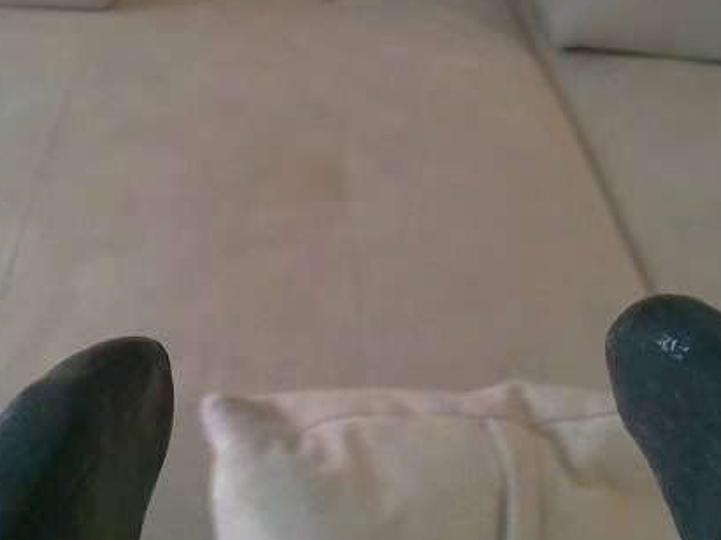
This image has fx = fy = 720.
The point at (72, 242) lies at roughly 0.604 metres from the camera.
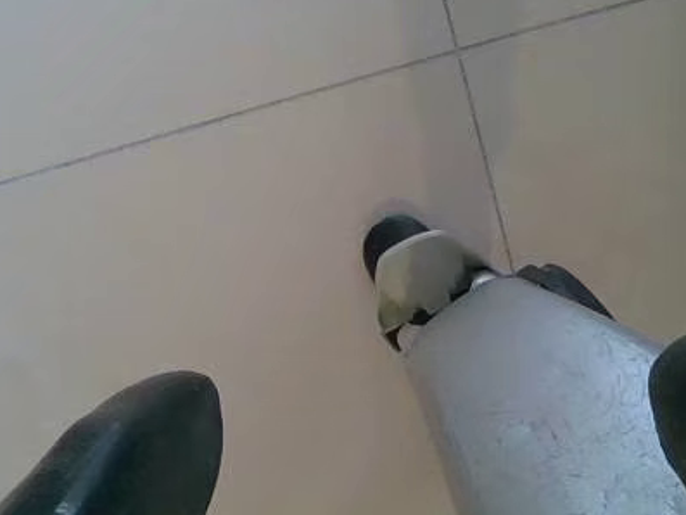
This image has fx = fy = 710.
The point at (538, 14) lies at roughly 0.620 metres from the camera.
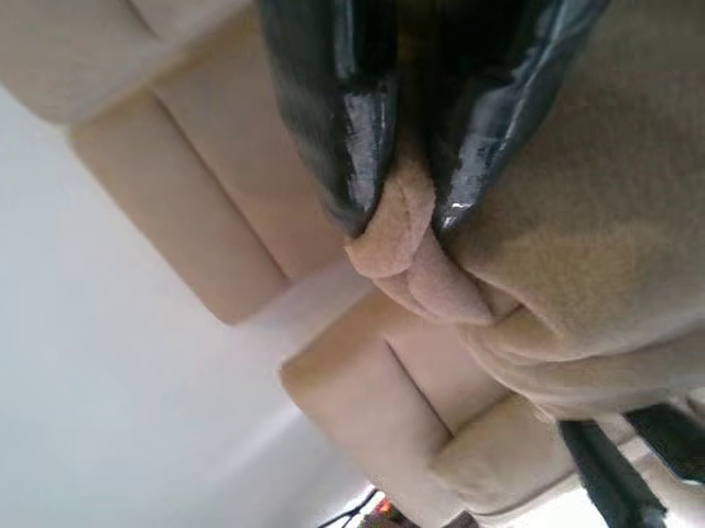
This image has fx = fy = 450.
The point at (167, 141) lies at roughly 0.865 metres from the camera.
